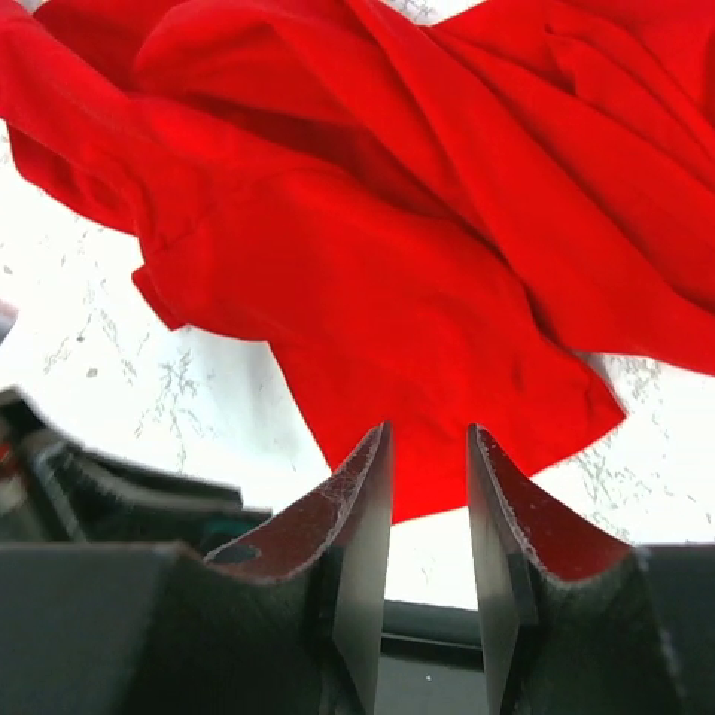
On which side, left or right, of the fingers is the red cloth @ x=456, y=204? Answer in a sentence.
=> Relative to the end effector, the red cloth falls on the right.
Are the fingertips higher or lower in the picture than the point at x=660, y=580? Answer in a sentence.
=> The fingertips are higher in the picture.
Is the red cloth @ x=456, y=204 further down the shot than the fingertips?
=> No.
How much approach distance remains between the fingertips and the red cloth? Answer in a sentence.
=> Moving straight along its axis, the tool tip reaches the level of the red cloth after 16 cm.
